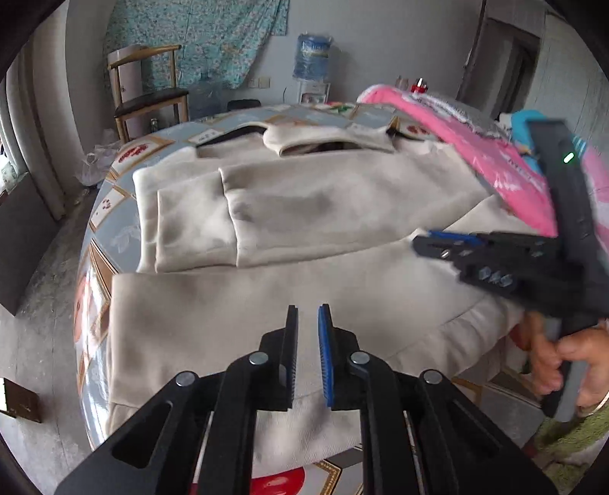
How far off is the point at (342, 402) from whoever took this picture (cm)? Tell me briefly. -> The depth is 6.4 centimeters.
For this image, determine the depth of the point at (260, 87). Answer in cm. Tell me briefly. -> Around 150.0 centimeters.
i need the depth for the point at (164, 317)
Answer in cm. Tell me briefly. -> Approximately 11.8 centimeters.
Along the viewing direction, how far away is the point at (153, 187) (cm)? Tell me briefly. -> Maybe 21.3 centimeters.
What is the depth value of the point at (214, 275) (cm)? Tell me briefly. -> It's 15.0 centimeters away.
